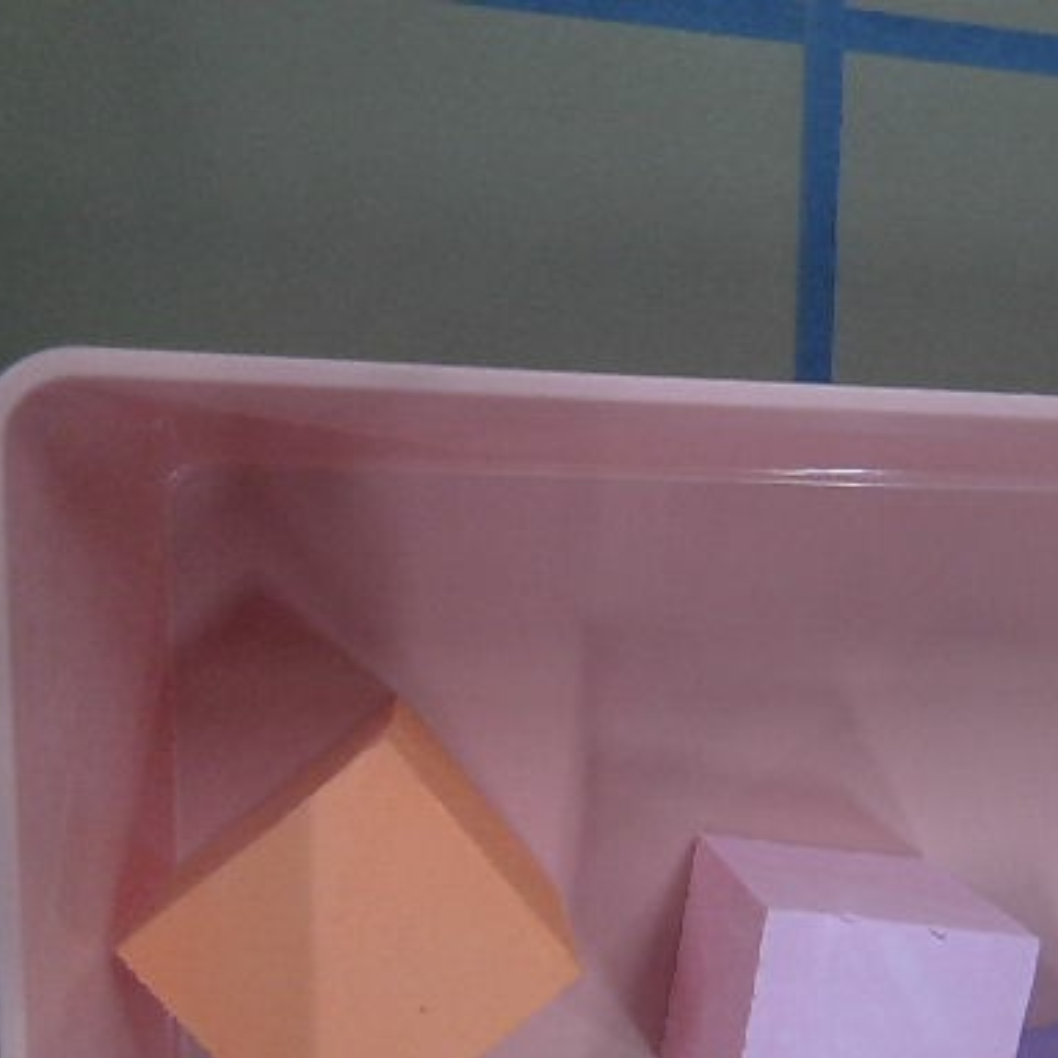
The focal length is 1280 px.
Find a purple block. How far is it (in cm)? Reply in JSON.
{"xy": [852, 987], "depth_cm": 26.8}
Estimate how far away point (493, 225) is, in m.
0.295
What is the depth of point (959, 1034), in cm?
27.5
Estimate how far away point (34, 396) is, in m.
0.188
